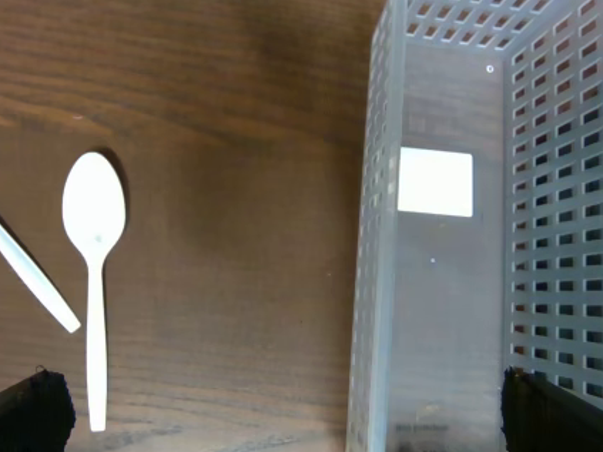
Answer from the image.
I need to know: is point (x=493, y=190) over 10 centimetres from the camera? Reply YES or NO. -> YES.
Point (x=558, y=357) and point (x=307, y=149): which one is nearer to the camera? -> Point (x=558, y=357).
Along the viewing direction, how far away is point (x=166, y=447)? -> 27.7 centimetres.
Tell me the distance from the camera to point (x=379, y=111). -> 29.1 centimetres.
Tell me how far into the scene point (x=301, y=374) sits, measured from the camera. -> 29.6 centimetres.
Find the distance between point (x=121, y=27) and the camera. -> 31.0 centimetres.
